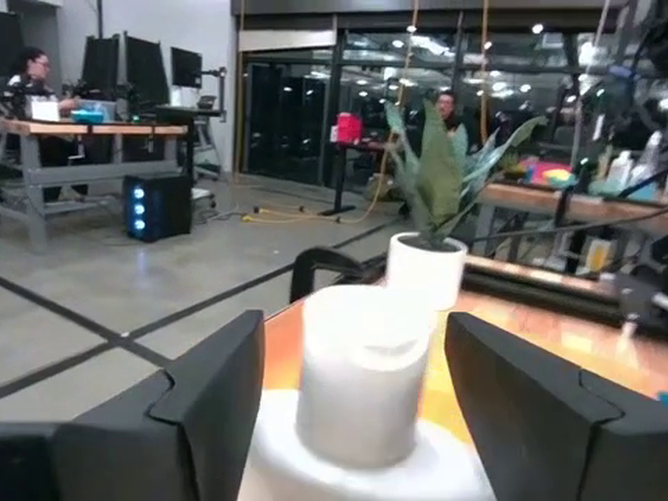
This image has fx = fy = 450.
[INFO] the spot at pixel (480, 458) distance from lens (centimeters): 9
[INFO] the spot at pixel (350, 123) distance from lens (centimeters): 419
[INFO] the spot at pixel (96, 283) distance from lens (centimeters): 254
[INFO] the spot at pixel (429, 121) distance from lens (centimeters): 51
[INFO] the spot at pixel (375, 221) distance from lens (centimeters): 450
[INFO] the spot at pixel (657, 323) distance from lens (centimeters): 53
